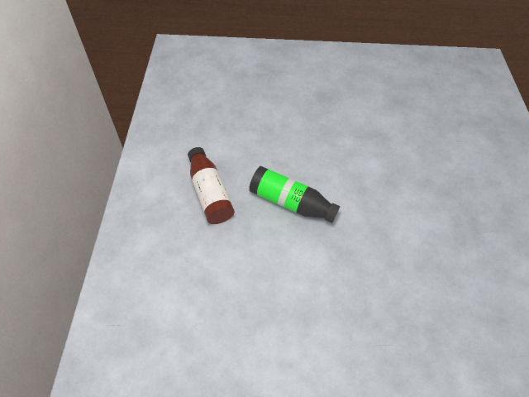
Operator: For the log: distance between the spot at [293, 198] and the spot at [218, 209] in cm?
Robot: Approx. 11.9 cm.
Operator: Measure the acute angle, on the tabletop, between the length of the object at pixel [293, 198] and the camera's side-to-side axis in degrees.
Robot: Approx. 27°.
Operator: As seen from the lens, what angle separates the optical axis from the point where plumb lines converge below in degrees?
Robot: Approx. 33°.
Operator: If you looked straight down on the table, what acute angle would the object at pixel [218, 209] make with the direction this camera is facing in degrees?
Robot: Approx. 27°.
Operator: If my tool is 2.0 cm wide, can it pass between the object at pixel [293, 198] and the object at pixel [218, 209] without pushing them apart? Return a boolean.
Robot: True
